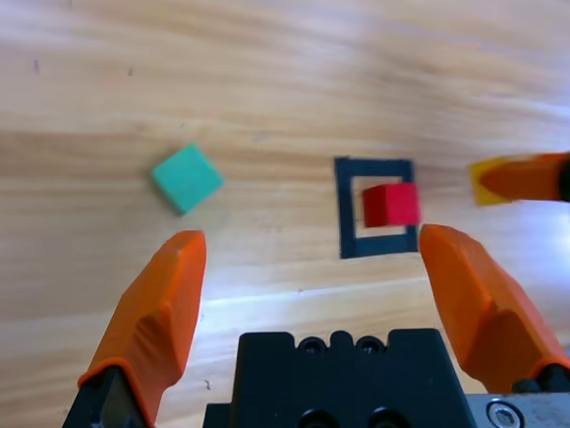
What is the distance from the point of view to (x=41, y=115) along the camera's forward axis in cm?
29.7

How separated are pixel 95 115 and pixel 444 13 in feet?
1.362

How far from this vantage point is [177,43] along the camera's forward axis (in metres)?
0.343

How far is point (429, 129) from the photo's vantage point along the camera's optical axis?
44.1 centimetres

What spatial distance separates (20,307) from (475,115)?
503 mm

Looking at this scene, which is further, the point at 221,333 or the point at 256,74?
the point at 256,74

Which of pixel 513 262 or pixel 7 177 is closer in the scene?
pixel 7 177

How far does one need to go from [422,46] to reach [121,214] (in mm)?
377

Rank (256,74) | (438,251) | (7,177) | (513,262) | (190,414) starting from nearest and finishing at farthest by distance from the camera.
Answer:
(438,251) → (7,177) → (190,414) → (256,74) → (513,262)

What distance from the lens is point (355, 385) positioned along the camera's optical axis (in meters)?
0.067

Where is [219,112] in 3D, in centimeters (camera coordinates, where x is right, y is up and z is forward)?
(-5.9, 9.1, 35.0)

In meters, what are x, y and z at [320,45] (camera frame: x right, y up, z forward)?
(0.037, 0.173, 0.398)

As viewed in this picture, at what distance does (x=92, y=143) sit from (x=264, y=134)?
0.146 m

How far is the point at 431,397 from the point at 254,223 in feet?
0.962

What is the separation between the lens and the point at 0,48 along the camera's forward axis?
0.292 meters

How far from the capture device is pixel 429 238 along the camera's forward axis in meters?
0.137

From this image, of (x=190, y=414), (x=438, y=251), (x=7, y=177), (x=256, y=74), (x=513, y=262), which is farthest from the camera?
(x=513, y=262)

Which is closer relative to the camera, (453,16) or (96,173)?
(96,173)

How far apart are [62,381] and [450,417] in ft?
1.007

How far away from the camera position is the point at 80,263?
0.296m

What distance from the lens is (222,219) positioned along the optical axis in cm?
34.1

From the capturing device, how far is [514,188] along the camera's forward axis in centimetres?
31.5

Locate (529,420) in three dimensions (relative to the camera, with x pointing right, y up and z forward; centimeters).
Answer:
(4.2, -3.6, 6.5)
